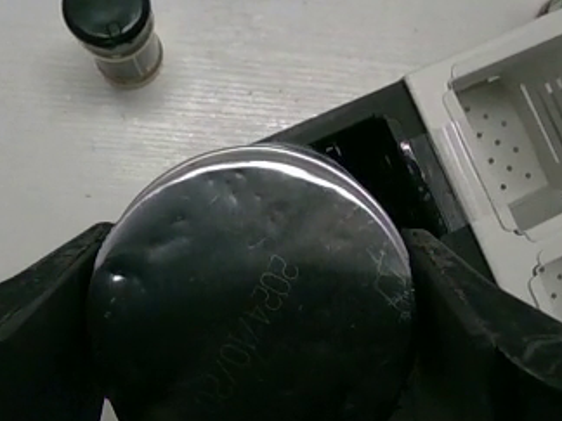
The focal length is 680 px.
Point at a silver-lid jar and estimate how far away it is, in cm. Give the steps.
Pixel: (247, 342)
Edge pixels: (91, 342), (413, 292)
Apparent size = √((413 - 91)² + (342 - 292)²) = 326 px
Actual size ≈ 5.6 cm
Depth = focal length × actual size / apparent size = 680 × 5.6 / 326 = 11.7 cm
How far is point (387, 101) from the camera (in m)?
0.30
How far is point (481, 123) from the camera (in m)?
0.42
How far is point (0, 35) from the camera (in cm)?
41.2
